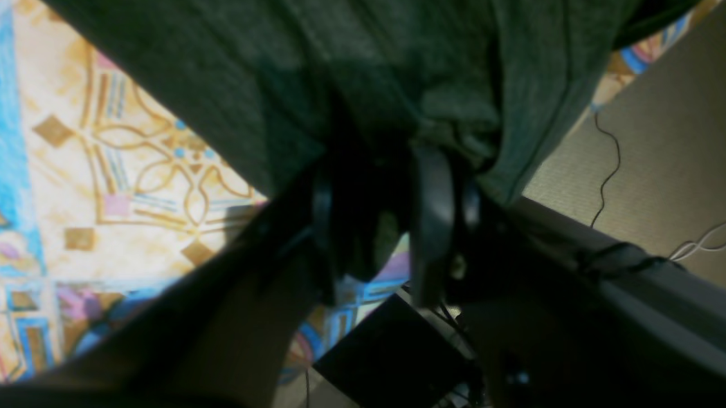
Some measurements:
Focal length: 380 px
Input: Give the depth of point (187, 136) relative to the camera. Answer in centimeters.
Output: Point (187, 136) sits about 12.3 cm away.
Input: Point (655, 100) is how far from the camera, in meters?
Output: Roughly 1.067 m.
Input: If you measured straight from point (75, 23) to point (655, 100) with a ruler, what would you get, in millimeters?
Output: 1394 mm
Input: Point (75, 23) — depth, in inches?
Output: Point (75, 23) sits about 4.2 in away.
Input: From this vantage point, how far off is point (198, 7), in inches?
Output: Depth: 4.1 in.
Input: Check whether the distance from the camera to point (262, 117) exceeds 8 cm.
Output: Yes.
